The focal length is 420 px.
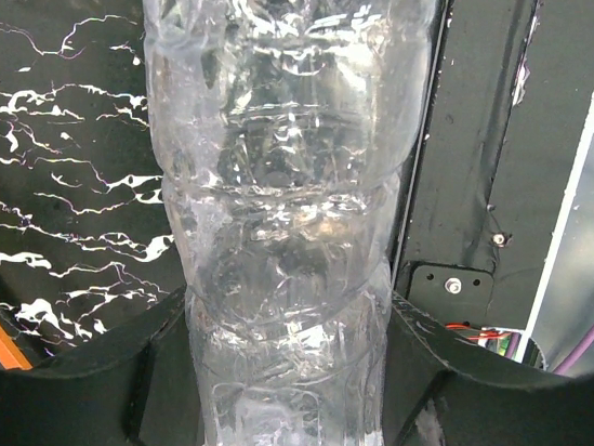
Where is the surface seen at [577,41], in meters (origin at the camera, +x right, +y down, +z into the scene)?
(0.210, -0.136, 0.314)

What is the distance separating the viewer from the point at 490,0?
1.027 ft

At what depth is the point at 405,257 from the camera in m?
0.367

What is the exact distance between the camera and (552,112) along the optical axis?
0.328 metres

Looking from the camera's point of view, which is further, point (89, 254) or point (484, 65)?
point (89, 254)

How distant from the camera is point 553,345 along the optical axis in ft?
1.240

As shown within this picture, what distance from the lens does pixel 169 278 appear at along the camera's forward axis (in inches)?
15.23

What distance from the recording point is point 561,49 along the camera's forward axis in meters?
0.316

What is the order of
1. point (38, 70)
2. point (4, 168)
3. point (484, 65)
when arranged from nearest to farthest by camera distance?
point (484, 65) < point (38, 70) < point (4, 168)

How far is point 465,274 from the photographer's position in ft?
1.177

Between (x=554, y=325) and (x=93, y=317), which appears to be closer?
(x=554, y=325)

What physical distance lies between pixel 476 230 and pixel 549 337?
0.126 m

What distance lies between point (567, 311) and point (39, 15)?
0.509 meters

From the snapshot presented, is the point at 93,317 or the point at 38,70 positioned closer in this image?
the point at 38,70

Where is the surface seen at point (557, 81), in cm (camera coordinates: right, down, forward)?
(20.0, -10.9, 32.2)

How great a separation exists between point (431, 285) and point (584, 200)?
5.61 inches

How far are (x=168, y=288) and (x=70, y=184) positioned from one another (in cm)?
12.5

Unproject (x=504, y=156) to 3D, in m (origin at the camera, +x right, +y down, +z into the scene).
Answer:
(0.167, -0.054, 0.338)

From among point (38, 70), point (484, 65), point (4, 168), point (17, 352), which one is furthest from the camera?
point (17, 352)

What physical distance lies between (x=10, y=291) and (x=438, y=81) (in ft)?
1.412

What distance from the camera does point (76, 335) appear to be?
16.06 inches

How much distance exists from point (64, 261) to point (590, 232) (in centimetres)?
46.5

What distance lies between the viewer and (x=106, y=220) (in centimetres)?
37.7
